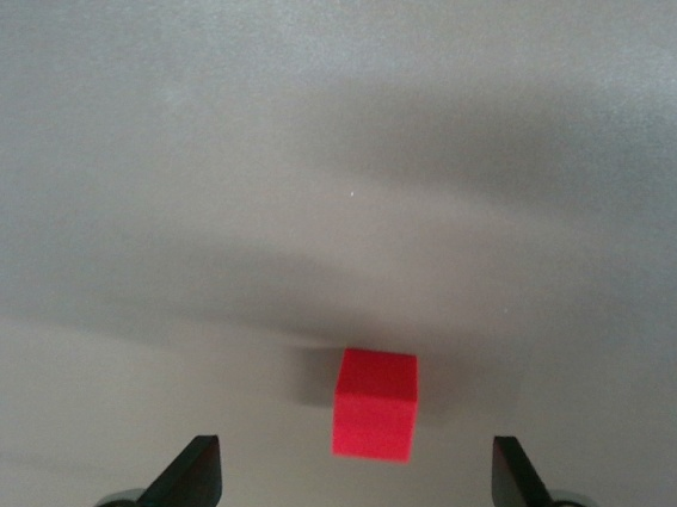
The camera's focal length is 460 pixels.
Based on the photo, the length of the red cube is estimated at 0.046 meters.
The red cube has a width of 0.033 meters.
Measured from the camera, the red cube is 0.181 meters away.
